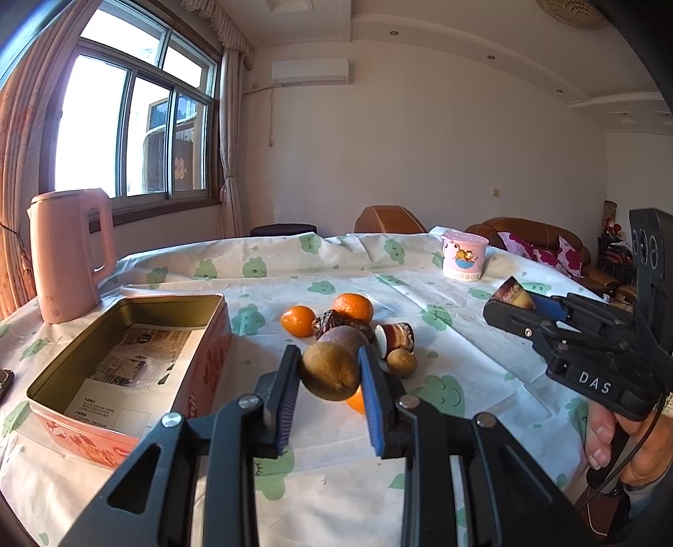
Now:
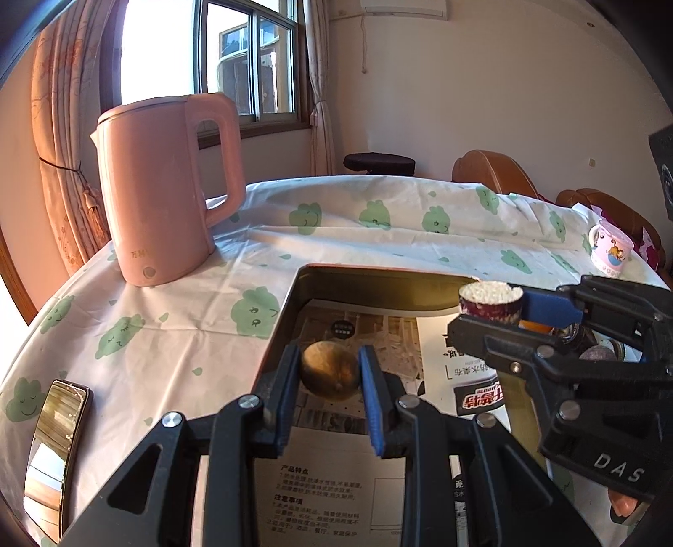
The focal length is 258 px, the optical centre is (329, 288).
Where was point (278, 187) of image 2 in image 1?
[143, 256]
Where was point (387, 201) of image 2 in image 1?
[215, 259]
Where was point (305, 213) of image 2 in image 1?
[156, 274]
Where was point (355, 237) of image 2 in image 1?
[184, 288]
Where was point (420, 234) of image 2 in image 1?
[235, 280]
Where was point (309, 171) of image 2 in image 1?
hidden
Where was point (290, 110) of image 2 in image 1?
[202, 186]
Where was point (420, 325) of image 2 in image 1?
[192, 335]
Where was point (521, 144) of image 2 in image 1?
[421, 192]
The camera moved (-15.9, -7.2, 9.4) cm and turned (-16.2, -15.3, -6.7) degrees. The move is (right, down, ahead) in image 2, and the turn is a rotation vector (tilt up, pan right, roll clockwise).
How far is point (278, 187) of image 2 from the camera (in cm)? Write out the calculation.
Match in image 1: (143, 256)
Lens distortion: too large to triangulate
Depth: about 36.1 cm
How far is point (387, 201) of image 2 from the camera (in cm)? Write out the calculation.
Match in image 1: (215, 259)
Lens distortion: too large to triangulate
Depth: about 35.1 cm
